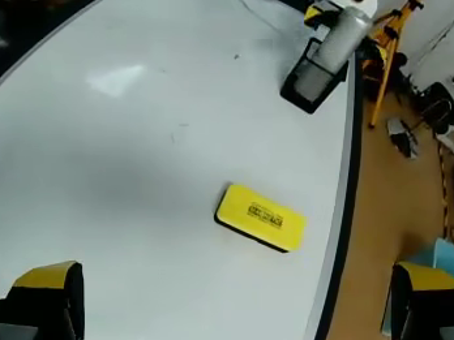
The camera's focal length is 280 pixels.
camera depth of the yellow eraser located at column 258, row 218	32.3 centimeters
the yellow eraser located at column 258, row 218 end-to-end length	11.1 centimeters
